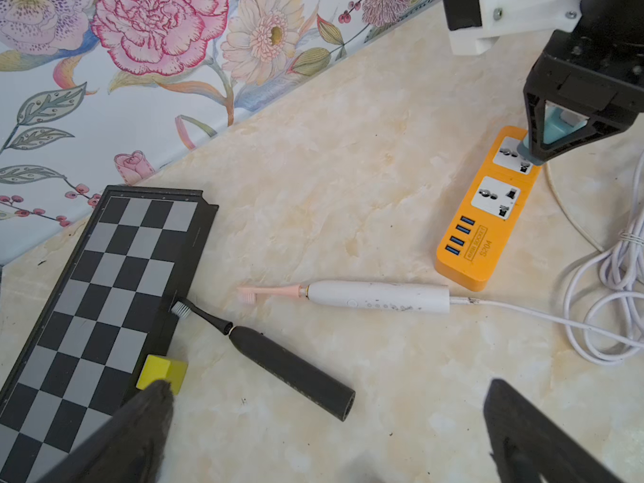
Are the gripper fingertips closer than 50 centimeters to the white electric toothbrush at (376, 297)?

Yep

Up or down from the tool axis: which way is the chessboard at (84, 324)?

To aim directly at the chessboard at (84, 324), the end effector must shift, in its own frame, down.

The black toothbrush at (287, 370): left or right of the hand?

Pretty sure it's left.

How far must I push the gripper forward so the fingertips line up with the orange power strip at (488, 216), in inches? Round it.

The orange power strip at (488, 216) is 8 inches ahead.

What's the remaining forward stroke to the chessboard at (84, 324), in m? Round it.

Still 0.20 meters.

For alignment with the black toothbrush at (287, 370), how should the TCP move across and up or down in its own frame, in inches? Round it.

The alignment correction needed for the black toothbrush at (287, 370) in gripper coordinates is 1 inch to the left and 6 inches down.

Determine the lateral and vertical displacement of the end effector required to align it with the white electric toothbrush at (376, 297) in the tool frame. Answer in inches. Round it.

The in-plane displacement from the gripper axis to the white electric toothbrush at (376, 297) amounts to 2 inches to the right and 4 inches down.

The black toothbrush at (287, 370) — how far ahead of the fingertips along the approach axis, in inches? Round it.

5 inches or so.

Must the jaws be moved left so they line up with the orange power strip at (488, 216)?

Nope

